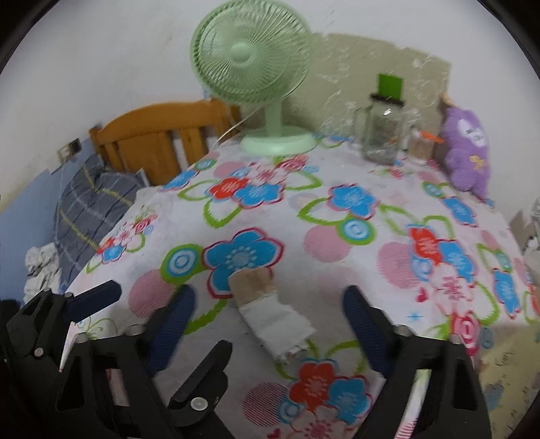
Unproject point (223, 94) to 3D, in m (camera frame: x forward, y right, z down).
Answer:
(0.311, -0.081, -0.248)

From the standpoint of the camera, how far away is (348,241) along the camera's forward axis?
221mm

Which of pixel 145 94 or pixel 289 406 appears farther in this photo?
pixel 145 94

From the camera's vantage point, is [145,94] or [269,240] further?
[145,94]

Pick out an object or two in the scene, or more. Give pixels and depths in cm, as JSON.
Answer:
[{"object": "floral tablecloth", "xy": [338, 236], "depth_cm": 22.7}]

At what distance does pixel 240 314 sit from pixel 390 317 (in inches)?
5.30

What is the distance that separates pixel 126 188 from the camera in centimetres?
69.1

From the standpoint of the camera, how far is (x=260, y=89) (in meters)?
0.289

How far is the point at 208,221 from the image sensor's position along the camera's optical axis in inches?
10.32

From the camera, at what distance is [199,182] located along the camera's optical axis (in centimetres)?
34.1

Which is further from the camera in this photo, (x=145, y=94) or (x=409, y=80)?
(x=145, y=94)

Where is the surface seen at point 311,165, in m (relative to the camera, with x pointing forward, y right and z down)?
(0.359, 0.078, -0.120)

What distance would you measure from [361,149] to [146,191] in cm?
61.5

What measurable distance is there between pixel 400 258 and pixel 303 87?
0.460 meters

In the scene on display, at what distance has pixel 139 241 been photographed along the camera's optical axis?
0.243 meters

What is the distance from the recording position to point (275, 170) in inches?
13.77

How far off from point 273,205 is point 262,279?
0.126 m

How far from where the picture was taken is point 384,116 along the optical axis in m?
0.299
